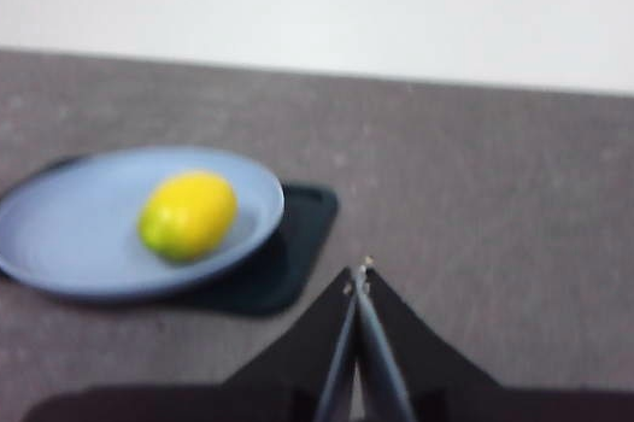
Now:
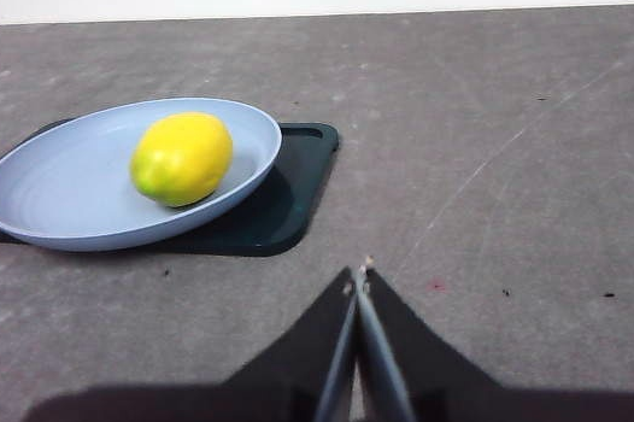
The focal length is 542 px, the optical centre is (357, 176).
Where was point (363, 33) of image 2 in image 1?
[368, 95]
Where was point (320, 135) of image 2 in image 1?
[319, 199]
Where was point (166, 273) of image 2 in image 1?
[162, 328]
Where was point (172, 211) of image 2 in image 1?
[173, 267]
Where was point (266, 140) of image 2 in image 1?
[269, 201]
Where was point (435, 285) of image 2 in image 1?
hidden
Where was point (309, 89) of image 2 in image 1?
[312, 148]
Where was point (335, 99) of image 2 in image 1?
[337, 162]
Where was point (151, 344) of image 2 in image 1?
hidden
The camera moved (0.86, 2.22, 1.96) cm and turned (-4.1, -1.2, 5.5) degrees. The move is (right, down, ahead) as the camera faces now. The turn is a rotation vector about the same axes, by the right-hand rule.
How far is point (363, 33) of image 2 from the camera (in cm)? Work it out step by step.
Same point in image 1: (368, 95)
Lens distortion: small
With the camera's turn undone = (368, 95) rotated by (4.1, 1.2, -5.5) degrees = (370, 54)
Disparity in y = 54 - 33 = 21 px
Pixels from centre = 54 - 176 = -122 px
Depth = (focal length · move down - pixels from centre · move ahead) / disparity = (542 · 2.22 - (-122) · 1.96) / 21 = (1203.24 - (-239.12)) / 21 = 1442.36 / 21 = 68.7 cm
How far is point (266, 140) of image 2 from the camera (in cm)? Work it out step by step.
Same point in image 1: (269, 201)
Lens distortion: small
With the camera's turn undone = (269, 201) rotated by (4.1, 1.2, -5.5) degrees = (282, 170)
Disparity in y = 170 - 140 = 30 px
Pixels from centre = 170 - 176 = -6 px
Depth = (focal length · move down - pixels from centre · move ahead) / disparity = (542 · 2.22 - (-6) · 1.96) / 30 = (1203.24 - (-11.76)) / 30 = 1215 / 30 = 40.5 cm
